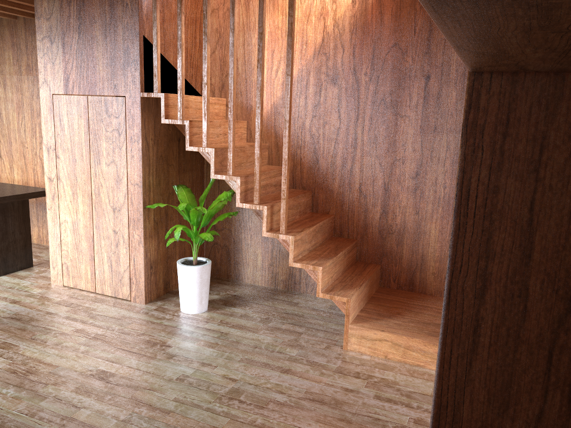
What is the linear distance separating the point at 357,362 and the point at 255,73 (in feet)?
7.84

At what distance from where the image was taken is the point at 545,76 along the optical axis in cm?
32

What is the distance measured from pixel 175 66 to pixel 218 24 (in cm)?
54

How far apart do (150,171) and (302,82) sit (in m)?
1.36

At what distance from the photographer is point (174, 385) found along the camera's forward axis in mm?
2708

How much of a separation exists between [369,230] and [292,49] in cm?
153

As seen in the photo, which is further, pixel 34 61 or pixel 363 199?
pixel 34 61

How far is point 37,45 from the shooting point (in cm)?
379

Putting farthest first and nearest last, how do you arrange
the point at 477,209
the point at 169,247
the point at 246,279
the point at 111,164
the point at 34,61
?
the point at 34,61 → the point at 246,279 → the point at 169,247 → the point at 111,164 → the point at 477,209

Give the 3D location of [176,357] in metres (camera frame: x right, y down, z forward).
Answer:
(-0.72, 0.86, 3.02)

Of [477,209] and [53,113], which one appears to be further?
[53,113]

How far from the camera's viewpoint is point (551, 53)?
0.23 metres

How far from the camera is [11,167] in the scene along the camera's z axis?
531 cm

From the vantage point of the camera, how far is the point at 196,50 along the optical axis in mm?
4201

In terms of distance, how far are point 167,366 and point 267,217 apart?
1.12 m

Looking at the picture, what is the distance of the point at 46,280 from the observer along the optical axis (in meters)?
4.26

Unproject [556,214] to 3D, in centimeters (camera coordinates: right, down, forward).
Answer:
(17, 0, 33)

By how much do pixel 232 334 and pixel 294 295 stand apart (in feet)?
2.90

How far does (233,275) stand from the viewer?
4.44m

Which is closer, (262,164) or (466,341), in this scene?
(466,341)

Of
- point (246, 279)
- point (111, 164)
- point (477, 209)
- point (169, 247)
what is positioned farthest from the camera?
point (246, 279)

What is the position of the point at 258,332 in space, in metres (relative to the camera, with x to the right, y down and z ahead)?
(-0.24, 0.80, 3.41)

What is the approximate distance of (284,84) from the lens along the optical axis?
394 cm
